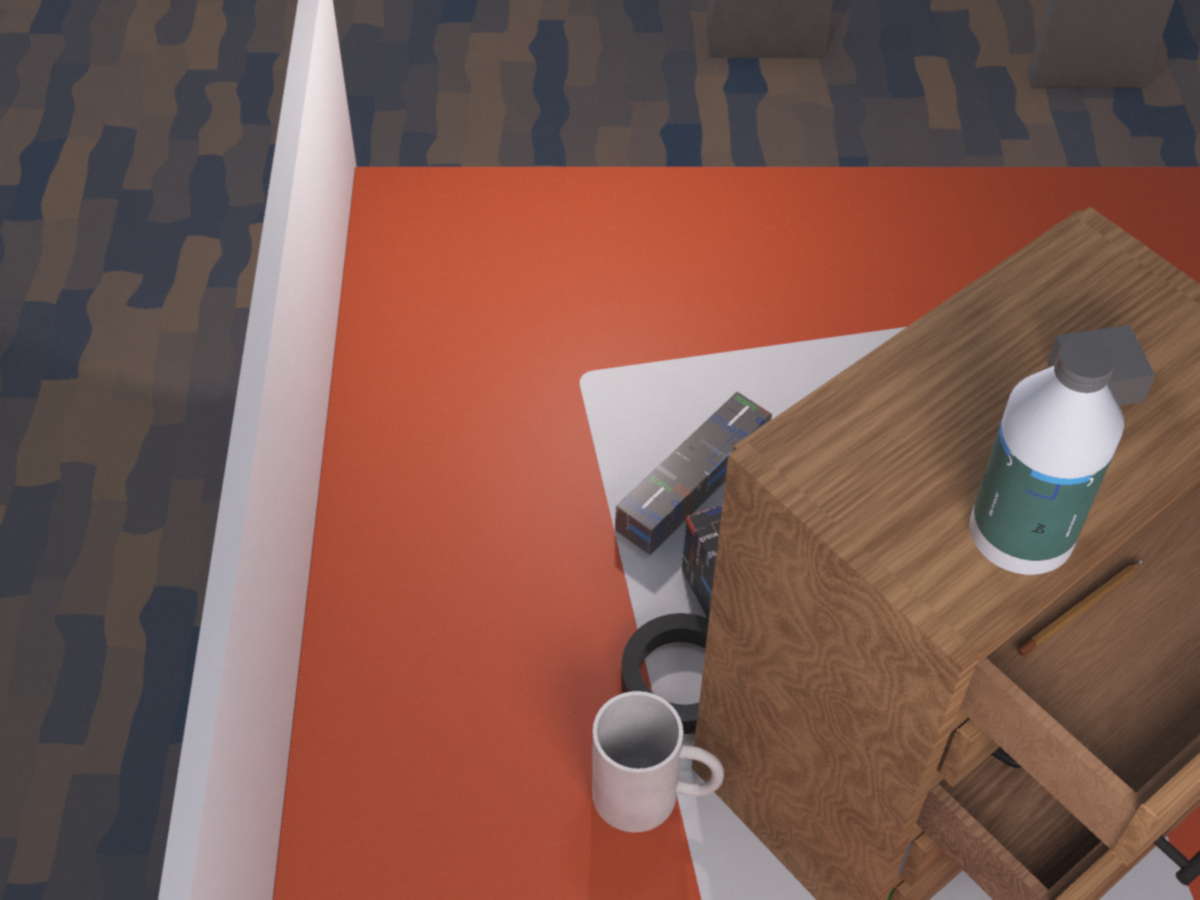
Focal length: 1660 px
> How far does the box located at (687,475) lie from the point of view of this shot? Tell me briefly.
Somewhere near 1.55 metres.
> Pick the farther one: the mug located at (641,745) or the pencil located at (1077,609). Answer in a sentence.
I think the mug.
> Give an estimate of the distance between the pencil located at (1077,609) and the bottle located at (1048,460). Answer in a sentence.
I get 0.20 metres.
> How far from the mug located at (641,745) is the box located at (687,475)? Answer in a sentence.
The distance is about 0.28 metres.
